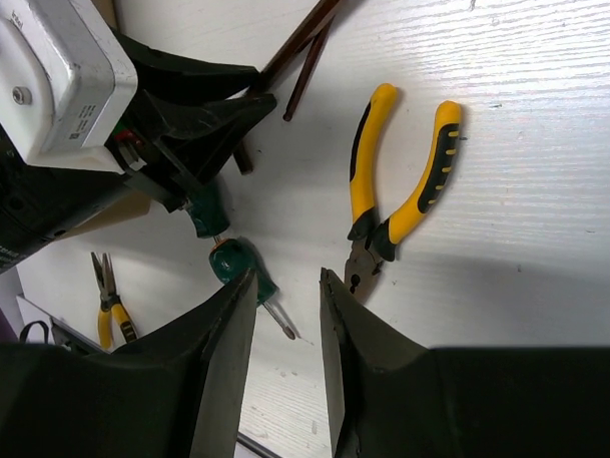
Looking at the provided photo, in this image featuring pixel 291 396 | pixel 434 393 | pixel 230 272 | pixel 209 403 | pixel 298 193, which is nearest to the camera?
pixel 434 393

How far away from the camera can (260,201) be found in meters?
0.313

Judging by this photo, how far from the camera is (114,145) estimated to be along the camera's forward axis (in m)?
0.179

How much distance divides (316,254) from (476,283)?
0.113 metres

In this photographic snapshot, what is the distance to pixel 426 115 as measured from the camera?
0.216m

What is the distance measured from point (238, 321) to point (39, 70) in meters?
0.098

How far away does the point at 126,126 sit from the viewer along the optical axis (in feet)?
0.585

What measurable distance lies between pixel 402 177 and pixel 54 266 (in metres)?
0.659

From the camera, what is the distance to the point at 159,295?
1.491ft

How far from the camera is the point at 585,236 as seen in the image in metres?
0.183

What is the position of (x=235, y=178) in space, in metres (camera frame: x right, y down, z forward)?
(-0.057, -0.041, 0.325)

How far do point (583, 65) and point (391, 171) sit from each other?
10.4cm

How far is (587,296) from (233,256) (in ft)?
0.759

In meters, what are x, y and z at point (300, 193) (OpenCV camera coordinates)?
(-0.003, -0.025, 0.285)

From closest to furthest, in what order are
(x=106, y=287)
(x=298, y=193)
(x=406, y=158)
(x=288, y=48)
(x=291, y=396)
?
(x=406, y=158)
(x=288, y=48)
(x=298, y=193)
(x=291, y=396)
(x=106, y=287)

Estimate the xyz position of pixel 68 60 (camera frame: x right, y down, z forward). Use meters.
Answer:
(-0.071, -0.051, 0.117)

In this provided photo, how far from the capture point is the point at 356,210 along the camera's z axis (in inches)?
9.61

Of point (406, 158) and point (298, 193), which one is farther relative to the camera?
point (298, 193)

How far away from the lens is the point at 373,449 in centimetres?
6.0

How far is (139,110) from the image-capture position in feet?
0.579

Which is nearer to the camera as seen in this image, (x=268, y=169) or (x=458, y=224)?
(x=458, y=224)

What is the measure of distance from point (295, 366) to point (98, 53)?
0.278m

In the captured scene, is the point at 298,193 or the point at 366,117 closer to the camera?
the point at 366,117
